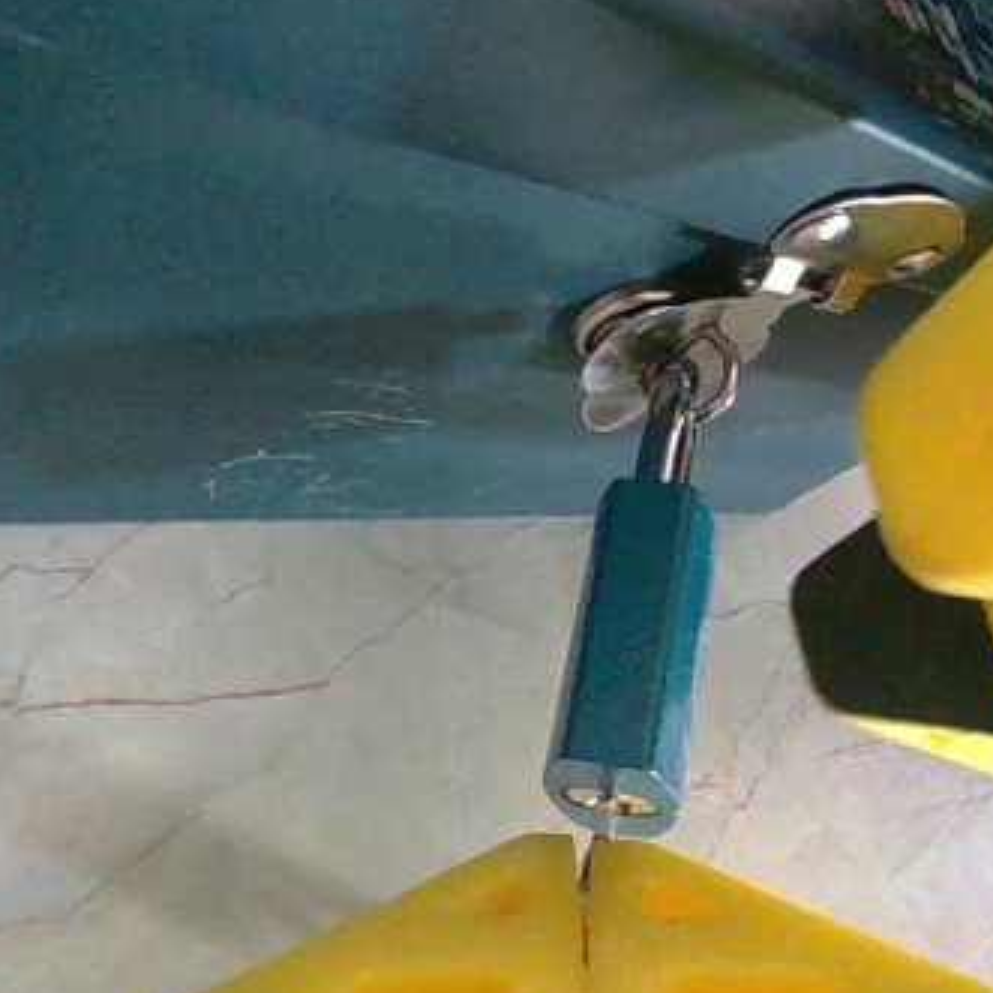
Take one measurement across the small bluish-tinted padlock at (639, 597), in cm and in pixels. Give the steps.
Real size ≈ 1.0 cm
Endpoints: (585, 587), (706, 611)
Size in pixels = √((706 - 585)² + (611 - 587)²) = 123 px
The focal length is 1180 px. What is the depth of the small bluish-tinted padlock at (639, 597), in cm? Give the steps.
Depth = focal length × real size / size in pixels = 1180 × 1.0 / 123 = 9.6 cm
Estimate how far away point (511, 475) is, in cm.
13.5
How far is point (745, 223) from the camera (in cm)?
9.1
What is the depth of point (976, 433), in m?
0.07
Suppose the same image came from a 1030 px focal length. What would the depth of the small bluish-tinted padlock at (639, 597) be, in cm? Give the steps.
Depth = focal length × real size / size in pixels = 1030 × 1.0 / 123 = 8.4 cm
